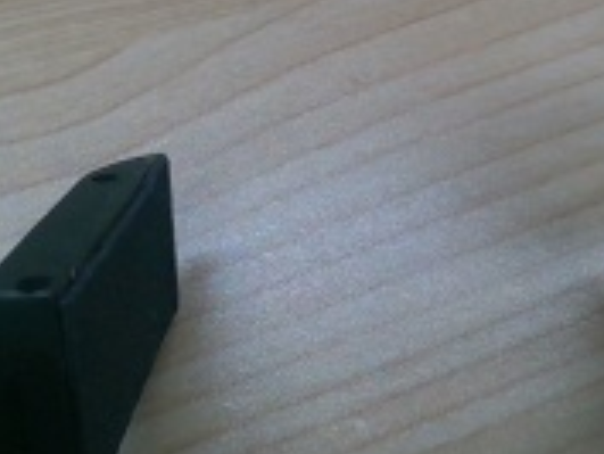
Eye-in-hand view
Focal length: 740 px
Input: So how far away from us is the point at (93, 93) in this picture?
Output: Around 4.9 inches
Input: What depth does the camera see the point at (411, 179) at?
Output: Around 4.6 inches
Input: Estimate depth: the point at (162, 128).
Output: Around 4.8 inches
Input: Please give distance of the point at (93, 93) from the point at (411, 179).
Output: Around 2.2 inches
